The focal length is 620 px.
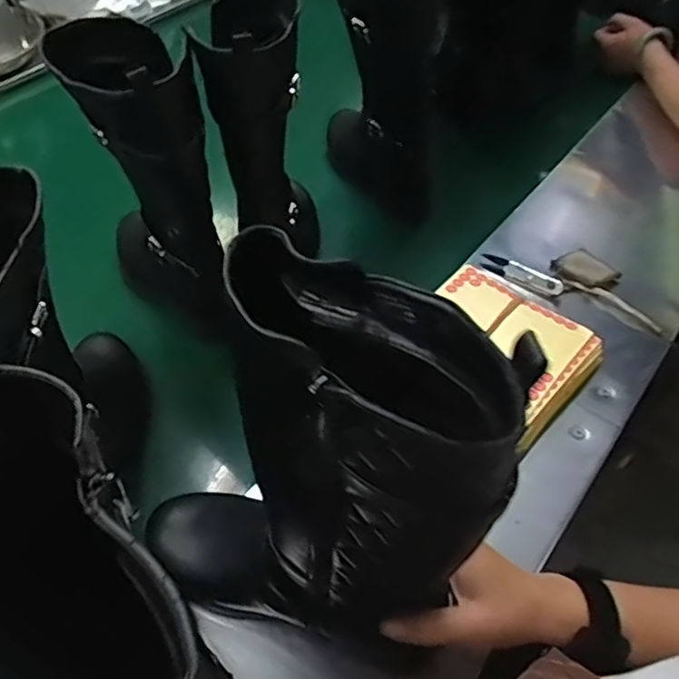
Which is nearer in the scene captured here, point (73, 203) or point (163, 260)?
point (163, 260)

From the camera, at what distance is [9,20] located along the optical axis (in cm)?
107.4

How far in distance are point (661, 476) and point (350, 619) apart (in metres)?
1.146

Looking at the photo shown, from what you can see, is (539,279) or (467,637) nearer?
(467,637)

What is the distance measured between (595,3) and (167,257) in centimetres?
114.6

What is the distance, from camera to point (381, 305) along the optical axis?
28.6 centimetres

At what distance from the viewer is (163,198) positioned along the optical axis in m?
0.601

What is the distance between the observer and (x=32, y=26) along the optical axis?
1.099m

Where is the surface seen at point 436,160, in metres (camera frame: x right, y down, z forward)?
(0.133, -0.247, 0.857)

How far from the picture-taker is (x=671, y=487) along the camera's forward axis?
52.25 inches

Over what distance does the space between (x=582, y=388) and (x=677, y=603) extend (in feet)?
0.847

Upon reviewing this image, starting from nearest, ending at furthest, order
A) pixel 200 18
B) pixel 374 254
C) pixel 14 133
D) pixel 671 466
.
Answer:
pixel 200 18
pixel 374 254
pixel 14 133
pixel 671 466

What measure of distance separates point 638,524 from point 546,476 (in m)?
0.966

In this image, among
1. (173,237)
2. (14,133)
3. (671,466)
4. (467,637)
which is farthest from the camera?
(671,466)

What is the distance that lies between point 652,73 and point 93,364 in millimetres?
1002

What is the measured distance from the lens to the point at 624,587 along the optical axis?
0.442 metres

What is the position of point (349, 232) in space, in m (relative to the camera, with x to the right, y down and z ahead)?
(0.015, -0.171, 0.998)

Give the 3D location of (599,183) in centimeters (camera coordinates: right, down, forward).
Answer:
(85.3, -51.1, 204.2)

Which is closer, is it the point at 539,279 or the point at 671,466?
the point at 539,279

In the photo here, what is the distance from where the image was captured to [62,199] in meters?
1.232

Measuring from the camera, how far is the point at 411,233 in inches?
37.42

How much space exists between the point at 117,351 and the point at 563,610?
485 millimetres

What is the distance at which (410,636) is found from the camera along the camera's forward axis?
1.268 ft
